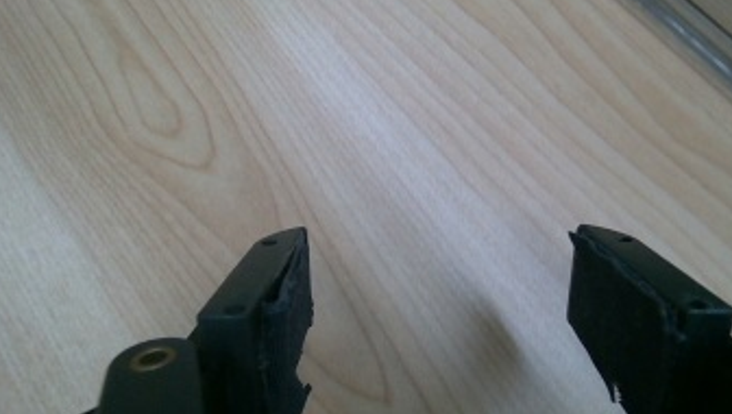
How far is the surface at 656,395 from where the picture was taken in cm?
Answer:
6.6 cm.
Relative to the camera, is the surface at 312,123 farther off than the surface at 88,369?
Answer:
Yes.
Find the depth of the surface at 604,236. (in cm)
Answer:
8.7 cm.
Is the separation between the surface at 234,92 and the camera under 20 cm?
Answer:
Yes.
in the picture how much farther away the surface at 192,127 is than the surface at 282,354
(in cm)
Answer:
6.2 cm.
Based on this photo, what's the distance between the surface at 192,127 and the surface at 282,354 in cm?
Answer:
8.4 cm.
